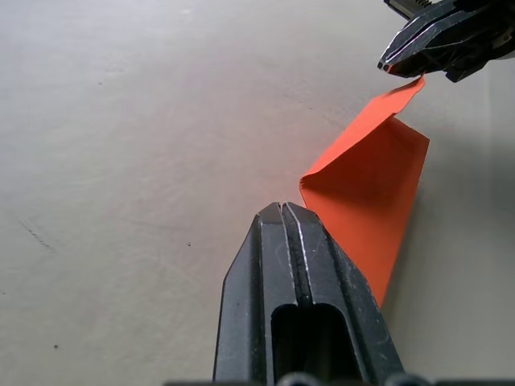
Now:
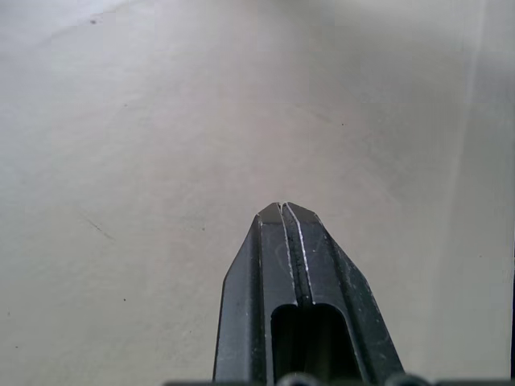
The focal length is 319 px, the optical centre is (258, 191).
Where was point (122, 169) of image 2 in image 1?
[85, 164]
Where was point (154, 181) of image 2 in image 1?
[126, 181]
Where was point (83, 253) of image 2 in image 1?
[13, 272]
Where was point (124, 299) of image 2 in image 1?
[66, 340]
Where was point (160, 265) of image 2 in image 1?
[126, 291]
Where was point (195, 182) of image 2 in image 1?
[180, 185]
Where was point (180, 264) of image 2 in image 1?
[155, 289]
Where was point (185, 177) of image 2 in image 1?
[167, 178]
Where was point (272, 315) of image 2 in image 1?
on the gripper
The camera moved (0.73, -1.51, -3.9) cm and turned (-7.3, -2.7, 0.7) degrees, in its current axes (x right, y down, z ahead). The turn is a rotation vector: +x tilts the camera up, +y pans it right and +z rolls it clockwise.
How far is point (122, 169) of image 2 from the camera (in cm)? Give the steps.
Same point in image 1: (85, 164)
Lens distortion: small
Corrected for the turn = (85, 164) rotated by (7.3, 2.7, -0.7) degrees = (100, 126)
Parallax in y = 126 - 169 = -43 px
Pixels from centre = 126 - 191 = -65 px
Depth = (focal length · move down - pixels from centre · move ahead) / parallax = (319 · (-1.51) - (-65) · (-3.9)) / (-43) = (-481.69 - 253.5) / (-43) = -735.19 / (-43) = 17.1 cm
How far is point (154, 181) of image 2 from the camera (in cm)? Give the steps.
Same point in image 1: (126, 181)
Lens distortion: small
Corrected for the turn = (126, 181) rotated by (7.3, 2.7, -0.7) degrees = (142, 142)
Parallax in y = 142 - 181 = -39 px
Pixels from centre = 142 - 191 = -49 px
Depth = (focal length · move down - pixels from centre · move ahead) / parallax = (319 · (-1.51) - (-49) · (-3.9)) / (-39) = (-481.69 - 191.1) / (-39) = -672.79 / (-39) = 17.3 cm
